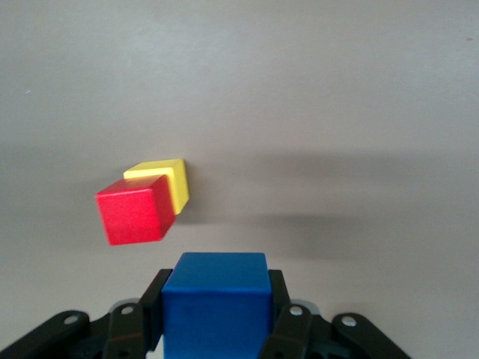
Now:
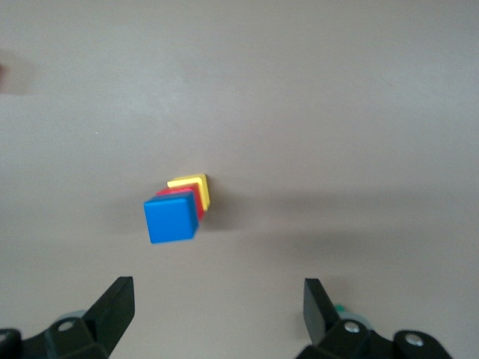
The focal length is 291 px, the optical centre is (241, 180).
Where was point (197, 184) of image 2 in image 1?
[166, 175]
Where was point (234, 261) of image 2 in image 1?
hidden
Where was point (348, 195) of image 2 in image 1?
[382, 198]
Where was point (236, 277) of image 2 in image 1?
hidden
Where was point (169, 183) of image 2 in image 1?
[127, 172]
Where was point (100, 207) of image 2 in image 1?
[44, 195]
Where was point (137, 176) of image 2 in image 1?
[90, 156]
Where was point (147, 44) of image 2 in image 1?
out of view
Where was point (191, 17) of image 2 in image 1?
out of view
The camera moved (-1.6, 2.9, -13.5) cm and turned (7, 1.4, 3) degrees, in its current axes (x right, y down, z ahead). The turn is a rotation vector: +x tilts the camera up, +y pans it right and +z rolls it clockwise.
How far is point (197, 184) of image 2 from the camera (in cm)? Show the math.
Match in image 1: (166, 175)
Lens distortion: small
With the camera's turn undone = (166, 175) rotated by (-7, -1.4, -3) degrees = (159, 215)
Shift in x = 159 - 197 = -38 px
Pixels from centre = 159 - 241 = -82 px
Depth = (focal length × move right - pixels from centre × move ahead) / shift = (291 × (-1.6) - (-82) × (-13.5)) / (-38) = (-465.6 - 1107) / (-38) = -1572.6 / (-38) = 41.4 cm
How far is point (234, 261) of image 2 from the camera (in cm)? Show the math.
Match in image 1: hidden, so can't triangulate
Estimated depth ≈ 49.1 cm
